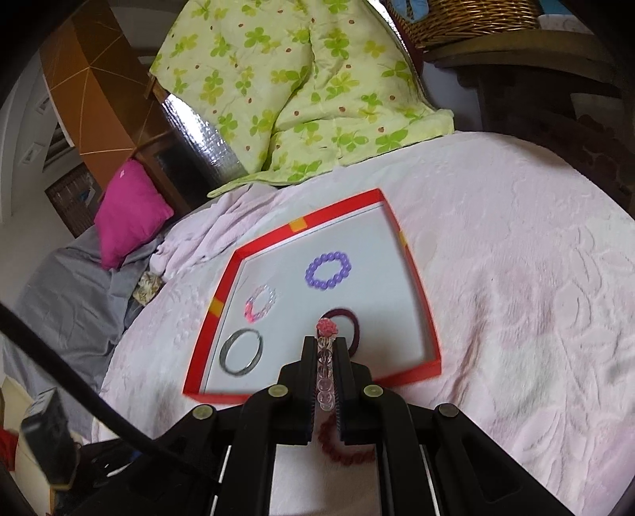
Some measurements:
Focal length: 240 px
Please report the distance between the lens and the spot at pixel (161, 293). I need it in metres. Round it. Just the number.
0.56
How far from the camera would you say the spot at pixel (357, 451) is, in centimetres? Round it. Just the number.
14
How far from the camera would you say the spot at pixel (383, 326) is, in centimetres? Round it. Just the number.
21
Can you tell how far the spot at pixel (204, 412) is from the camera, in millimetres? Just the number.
64
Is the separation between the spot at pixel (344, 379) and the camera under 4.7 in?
yes
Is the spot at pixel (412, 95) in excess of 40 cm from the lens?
yes
